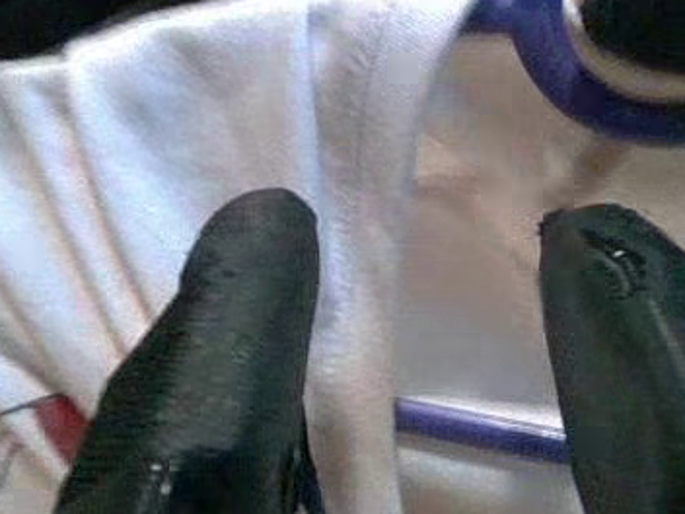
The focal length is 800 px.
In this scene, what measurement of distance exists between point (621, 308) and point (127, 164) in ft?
0.339

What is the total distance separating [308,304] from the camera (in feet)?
0.287

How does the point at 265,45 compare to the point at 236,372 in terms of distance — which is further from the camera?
the point at 265,45

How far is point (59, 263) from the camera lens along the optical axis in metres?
0.175

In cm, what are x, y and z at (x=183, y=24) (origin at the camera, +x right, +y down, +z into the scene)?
(-2.8, -4.1, 13.5)

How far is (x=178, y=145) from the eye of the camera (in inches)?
5.68

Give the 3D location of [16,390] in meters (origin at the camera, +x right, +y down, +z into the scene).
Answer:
(-0.084, 0.034, 0.206)

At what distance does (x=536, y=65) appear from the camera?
0.114 meters

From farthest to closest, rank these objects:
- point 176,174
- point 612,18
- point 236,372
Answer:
point 176,174 → point 612,18 → point 236,372

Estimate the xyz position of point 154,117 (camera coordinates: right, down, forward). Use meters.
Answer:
(-0.035, -0.026, 0.145)

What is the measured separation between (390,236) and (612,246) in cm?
4.3

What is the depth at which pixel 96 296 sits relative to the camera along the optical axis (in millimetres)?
171

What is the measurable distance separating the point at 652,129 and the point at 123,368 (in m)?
0.085

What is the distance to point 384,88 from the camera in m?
0.115

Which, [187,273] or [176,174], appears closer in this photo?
[187,273]

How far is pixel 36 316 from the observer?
0.598 ft

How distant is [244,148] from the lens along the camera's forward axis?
0.445 ft

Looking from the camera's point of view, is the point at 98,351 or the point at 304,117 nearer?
the point at 304,117

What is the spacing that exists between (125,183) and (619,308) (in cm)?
10.3

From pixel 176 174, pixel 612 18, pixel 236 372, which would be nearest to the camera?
pixel 236 372

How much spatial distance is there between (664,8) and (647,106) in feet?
0.056

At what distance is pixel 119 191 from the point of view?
15.1 cm

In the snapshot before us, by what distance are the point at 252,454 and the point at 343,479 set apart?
0.065 m
